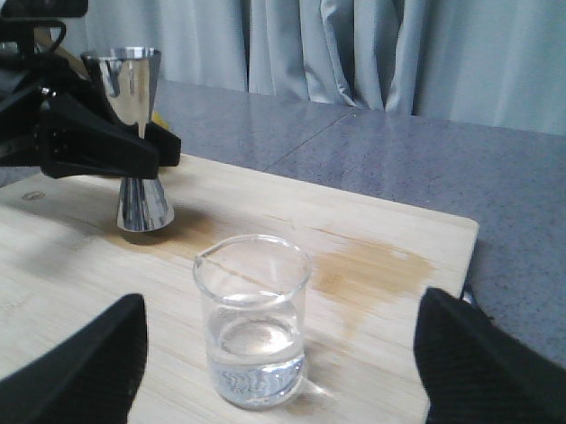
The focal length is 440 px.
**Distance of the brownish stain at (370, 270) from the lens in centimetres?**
It's about 28.4 centimeters away.

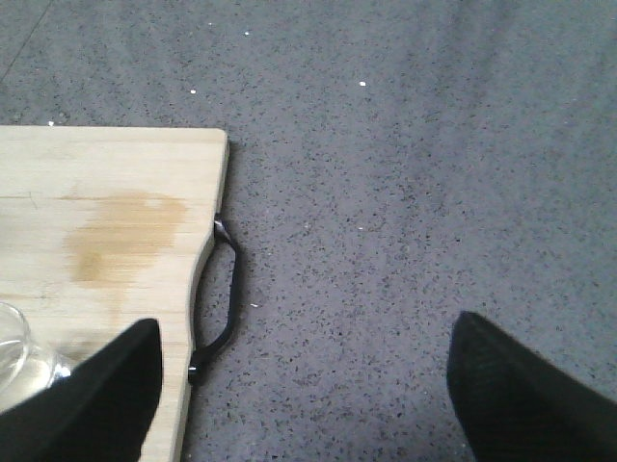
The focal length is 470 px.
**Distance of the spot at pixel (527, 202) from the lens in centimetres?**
It's about 35.2 centimeters away.

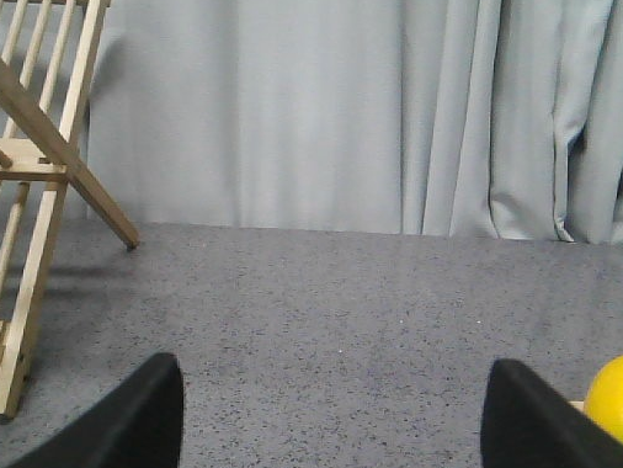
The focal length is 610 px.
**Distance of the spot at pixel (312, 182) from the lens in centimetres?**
It's about 71.7 centimeters away.

